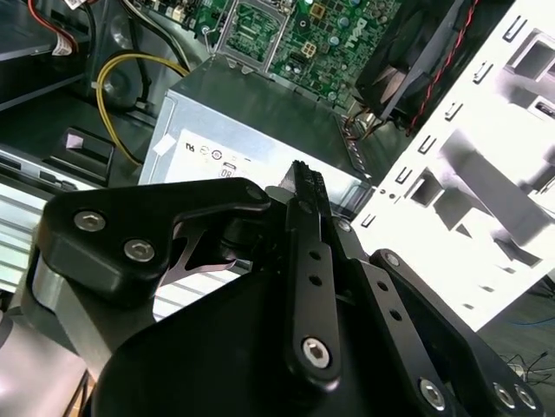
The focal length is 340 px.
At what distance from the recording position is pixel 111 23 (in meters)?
0.317

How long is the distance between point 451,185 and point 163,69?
1.109 feet

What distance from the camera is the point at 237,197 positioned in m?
0.108

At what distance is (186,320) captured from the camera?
6.8 cm

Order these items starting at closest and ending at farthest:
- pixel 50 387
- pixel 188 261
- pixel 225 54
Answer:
pixel 188 261 < pixel 225 54 < pixel 50 387

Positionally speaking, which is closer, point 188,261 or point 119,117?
point 188,261

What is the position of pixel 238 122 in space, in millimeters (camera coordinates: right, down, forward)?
(-23, -51, 208)

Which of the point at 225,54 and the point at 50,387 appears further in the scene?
the point at 50,387

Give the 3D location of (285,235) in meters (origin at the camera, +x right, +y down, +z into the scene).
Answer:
(0.003, 0.009, 0.102)

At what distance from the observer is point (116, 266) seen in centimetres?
6.8

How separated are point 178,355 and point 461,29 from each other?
7.64 inches

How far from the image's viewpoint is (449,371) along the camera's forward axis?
87 millimetres

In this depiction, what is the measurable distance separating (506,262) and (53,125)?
548 mm

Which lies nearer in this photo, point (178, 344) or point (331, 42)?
point (178, 344)

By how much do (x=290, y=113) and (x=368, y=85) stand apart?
0.063 meters

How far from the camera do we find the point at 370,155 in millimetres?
274

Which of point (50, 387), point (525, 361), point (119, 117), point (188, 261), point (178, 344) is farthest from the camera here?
point (525, 361)

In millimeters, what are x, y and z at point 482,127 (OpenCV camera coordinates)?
(216, -83, 357)

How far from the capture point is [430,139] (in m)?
0.193

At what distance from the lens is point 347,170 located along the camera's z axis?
227 millimetres

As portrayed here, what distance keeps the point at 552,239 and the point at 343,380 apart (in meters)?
0.274

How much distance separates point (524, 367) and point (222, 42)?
2.458 meters

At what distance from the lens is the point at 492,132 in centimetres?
35.9
